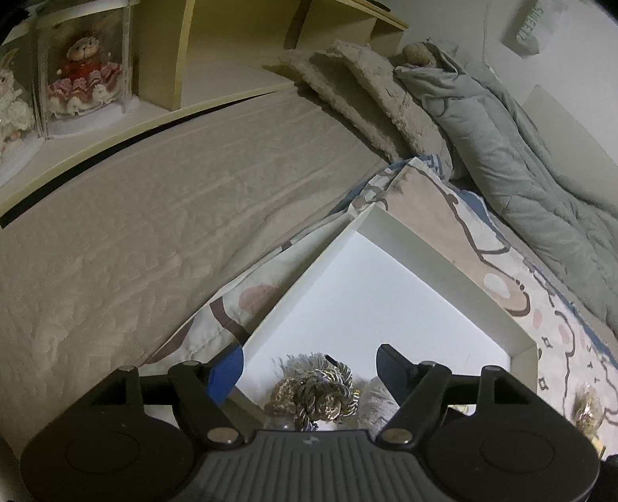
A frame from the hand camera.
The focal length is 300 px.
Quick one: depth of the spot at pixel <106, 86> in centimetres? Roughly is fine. about 33 cm
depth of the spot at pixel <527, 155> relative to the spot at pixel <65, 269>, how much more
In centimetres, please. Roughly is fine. about 44 cm
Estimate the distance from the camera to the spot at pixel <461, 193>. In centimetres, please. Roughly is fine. about 54 cm
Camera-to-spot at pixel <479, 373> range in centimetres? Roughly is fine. about 30 cm
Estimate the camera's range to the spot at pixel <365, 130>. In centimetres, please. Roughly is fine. about 61 cm
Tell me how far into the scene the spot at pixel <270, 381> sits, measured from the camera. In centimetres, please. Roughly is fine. about 22 cm
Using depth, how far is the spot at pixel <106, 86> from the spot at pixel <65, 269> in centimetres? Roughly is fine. about 30 cm
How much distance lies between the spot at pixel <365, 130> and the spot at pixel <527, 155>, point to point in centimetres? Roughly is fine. about 52 cm
